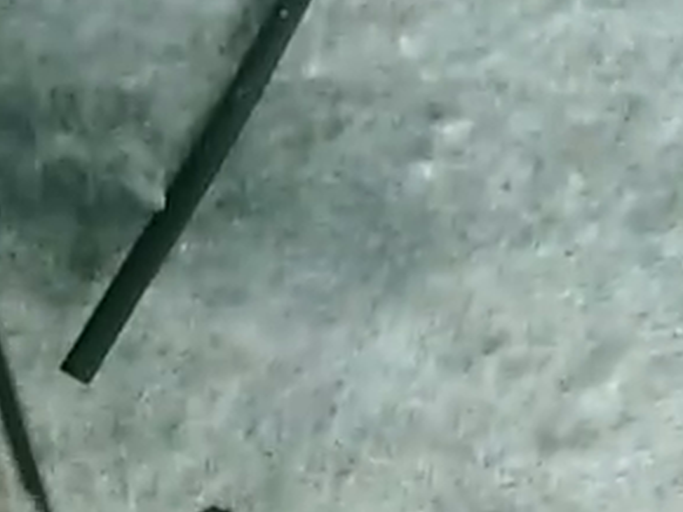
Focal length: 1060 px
Find the distance between the spot at pixel (210, 29) and the camera.
The depth is 182 millimeters.

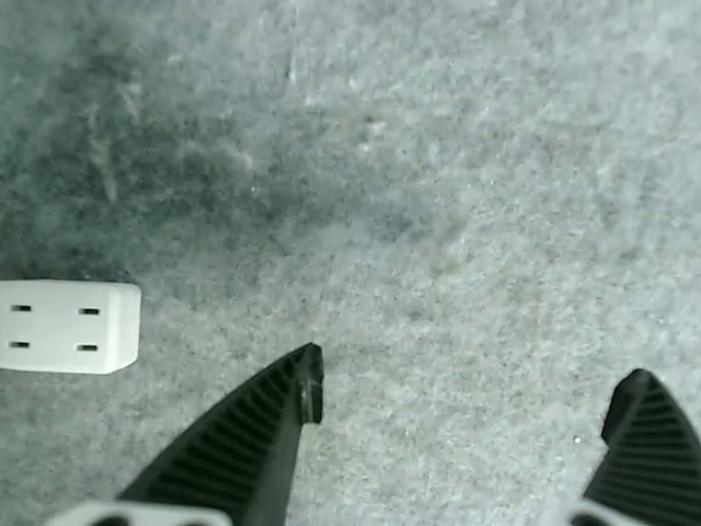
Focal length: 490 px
Find the distance between the flat socket block at (67, 326) and the camera.
The depth is 158 millimeters.

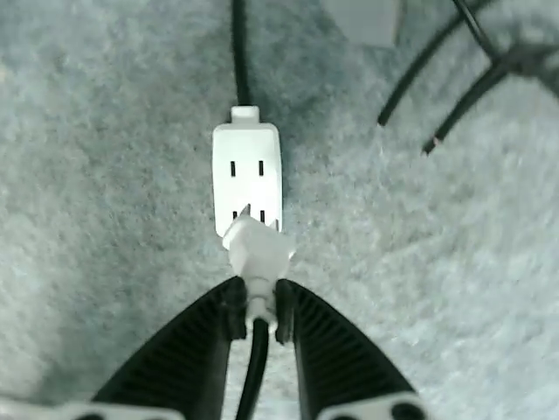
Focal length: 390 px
Find the distance between the outlet socket at (247, 166) and the camera.
The depth is 164 millimeters.

